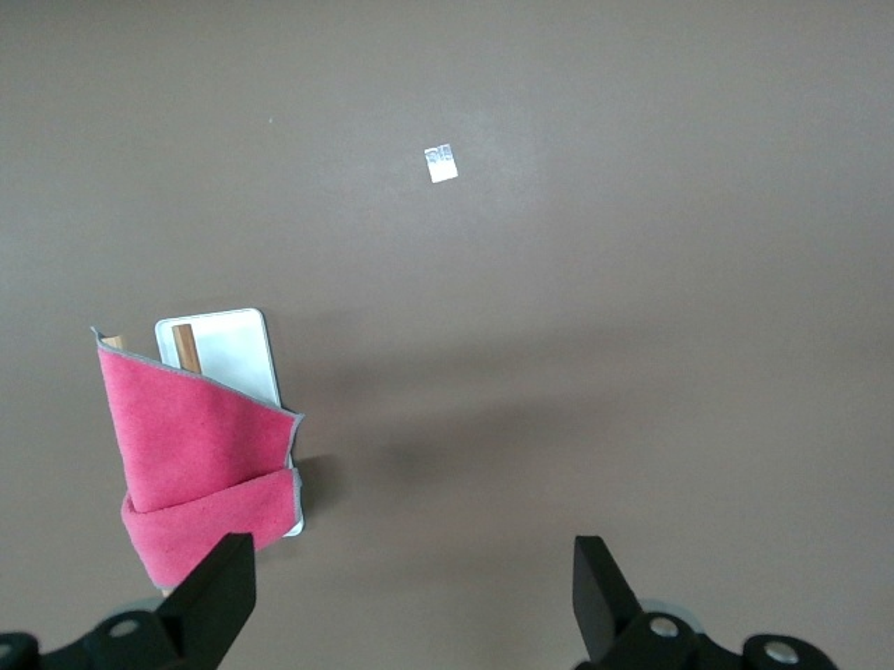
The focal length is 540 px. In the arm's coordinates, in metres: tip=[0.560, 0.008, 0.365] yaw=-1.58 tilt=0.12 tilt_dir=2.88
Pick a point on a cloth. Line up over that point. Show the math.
Cloth: pixel (206, 447)
Where the gripper would land: (451, 329)
Gap right in the image ≈ -0.195 m
Gap up in the image ≈ -0.075 m
Image right, in the arm's axes = (cos(yaw), sin(yaw)) = (cos(-1.58), sin(-1.58)) = (-0.009, -1.000)
Image up, in the arm's axes = (-sin(yaw), cos(yaw)) = (1.000, -0.009)
Move = gap right × image right + gap up × image up = -0.195 × (-0.009, -1.000) + (-0.075) × (1.000, -0.009) = (-0.073, 0.196) m
Goal = tip + move = (0.560, 0.008) + (-0.073, 0.196) = (0.487, 0.204) m
Length of the move = √((-0.073)² + 0.196²) = 0.209 m
Lined up to begin with (within 0.02 m)? 0.209 ≥ 0.02, so no
